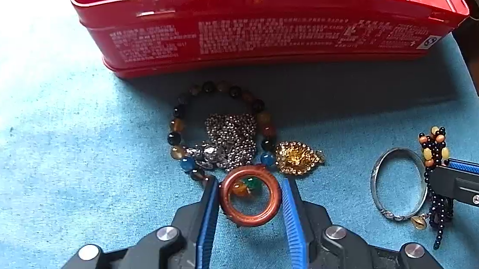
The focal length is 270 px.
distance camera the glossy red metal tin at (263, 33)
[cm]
13.3 centimeters

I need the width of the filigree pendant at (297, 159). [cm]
1.9 centimeters

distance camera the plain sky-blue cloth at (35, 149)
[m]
0.130 meters

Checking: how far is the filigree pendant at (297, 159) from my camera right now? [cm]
14.5 centimeters

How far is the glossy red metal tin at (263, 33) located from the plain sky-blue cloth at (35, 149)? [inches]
6.3 inches

